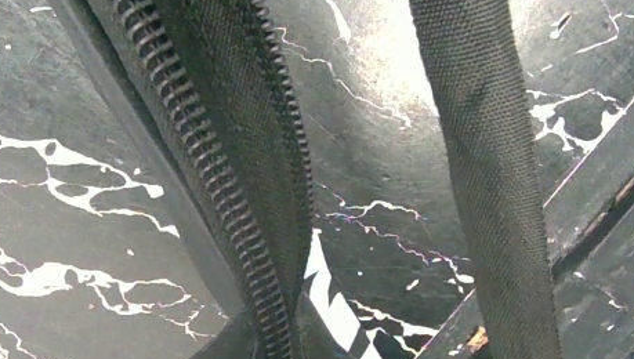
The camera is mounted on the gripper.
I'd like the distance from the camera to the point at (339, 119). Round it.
0.26 meters

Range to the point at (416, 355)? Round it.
0.30 meters

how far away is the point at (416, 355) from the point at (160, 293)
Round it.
0.13 meters

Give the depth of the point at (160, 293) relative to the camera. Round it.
0.28 meters

